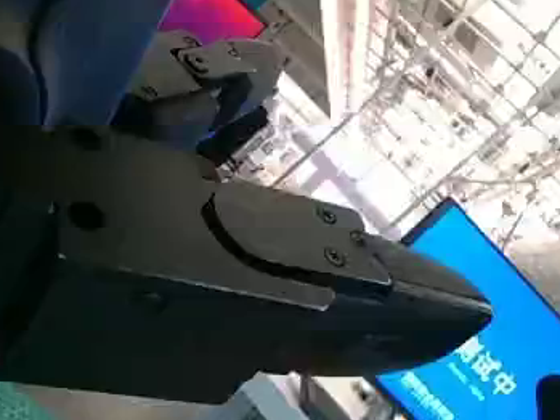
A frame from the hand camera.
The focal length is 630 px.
Find the distance between the spot at pixel 495,220 and the camera. Reply in plain English.
Answer:
In camera coordinates, the spot at pixel 495,220 has a depth of 4.688m.
Determine the distance from the spot at pixel 495,220 to the spot at pixel 482,399. Reply in plain English.
Answer:
The real-world distance between the spot at pixel 495,220 and the spot at pixel 482,399 is approximately 3.718m.
Relative to the camera, is the spot at pixel 461,356 farther off than the spot at pixel 434,121? Return a boolean.
Answer:
False
Work out how far the spot at pixel 392,108 is from the spot at pixel 470,366. Reply in plain English.
Answer:
The spot at pixel 392,108 and the spot at pixel 470,366 are 3.645m apart.
Find the distance between the spot at pixel 470,366 and the camera. Reply in plain English.
Answer:
Along the camera's viewing axis, the spot at pixel 470,366 is 1.160m out.
Tell me how far it is between the spot at pixel 434,121 and the spot at pixel 461,356. Reply in plain English.
Answer:
The distance of the spot at pixel 434,121 from the spot at pixel 461,356 is about 3.704m.
